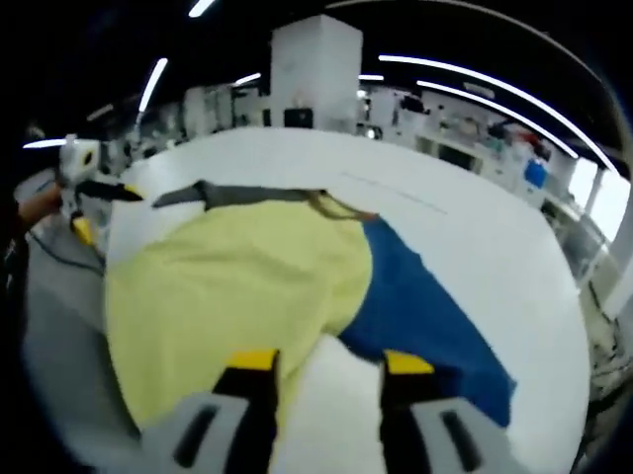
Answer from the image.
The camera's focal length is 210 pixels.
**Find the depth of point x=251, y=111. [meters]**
4.429 m

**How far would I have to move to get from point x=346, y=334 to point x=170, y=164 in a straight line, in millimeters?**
1046 mm

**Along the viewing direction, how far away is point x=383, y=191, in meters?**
0.437 m

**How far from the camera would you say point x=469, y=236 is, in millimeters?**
323 mm

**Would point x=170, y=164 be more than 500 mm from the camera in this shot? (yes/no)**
Yes

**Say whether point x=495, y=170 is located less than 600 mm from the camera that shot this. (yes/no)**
No

